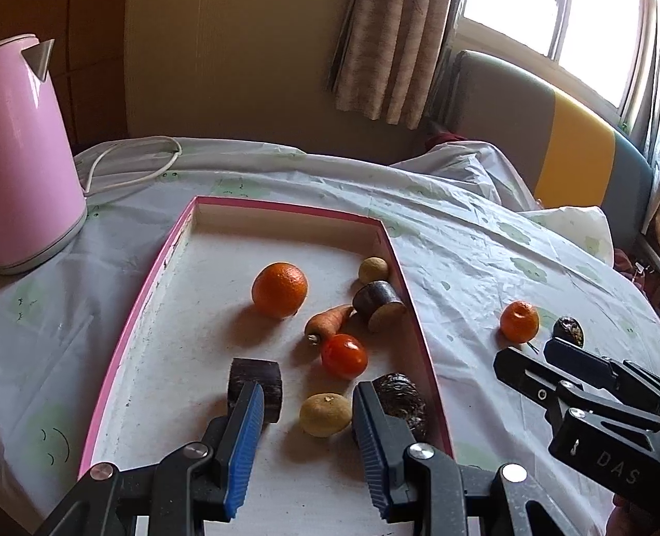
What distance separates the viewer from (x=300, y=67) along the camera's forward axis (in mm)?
1101

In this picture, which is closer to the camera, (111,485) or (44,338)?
(111,485)

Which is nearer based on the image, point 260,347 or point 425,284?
point 260,347

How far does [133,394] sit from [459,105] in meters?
1.169

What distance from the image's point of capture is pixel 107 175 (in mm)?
369

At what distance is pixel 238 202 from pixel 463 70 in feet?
3.432

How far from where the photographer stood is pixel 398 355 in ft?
0.734

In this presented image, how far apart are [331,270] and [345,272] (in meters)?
0.012

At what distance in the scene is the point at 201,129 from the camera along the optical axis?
1325 millimetres

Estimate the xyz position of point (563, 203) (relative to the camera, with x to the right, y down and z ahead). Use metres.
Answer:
(0.937, -0.289, 1.015)

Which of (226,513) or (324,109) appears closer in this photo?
(226,513)

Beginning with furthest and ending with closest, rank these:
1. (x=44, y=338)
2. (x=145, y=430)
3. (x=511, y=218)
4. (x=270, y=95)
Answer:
1. (x=270, y=95)
2. (x=511, y=218)
3. (x=44, y=338)
4. (x=145, y=430)

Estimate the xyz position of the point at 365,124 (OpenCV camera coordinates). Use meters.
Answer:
(0.150, -0.585, 1.203)

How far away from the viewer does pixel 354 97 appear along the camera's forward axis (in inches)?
40.12

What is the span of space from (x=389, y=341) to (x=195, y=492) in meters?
0.192

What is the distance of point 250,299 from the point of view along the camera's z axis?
23.6cm

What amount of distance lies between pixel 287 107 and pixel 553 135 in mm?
1064

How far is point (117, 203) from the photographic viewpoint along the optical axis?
318 millimetres

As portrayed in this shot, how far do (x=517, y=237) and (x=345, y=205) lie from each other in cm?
28.8

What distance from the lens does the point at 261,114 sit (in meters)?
1.250

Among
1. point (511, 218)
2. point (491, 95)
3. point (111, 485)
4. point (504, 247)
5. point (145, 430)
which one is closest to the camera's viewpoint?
point (111, 485)

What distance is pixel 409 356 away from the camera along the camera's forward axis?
0.213 meters

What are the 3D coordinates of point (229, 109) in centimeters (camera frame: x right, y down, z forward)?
(-43.1, -71.9, 125.1)
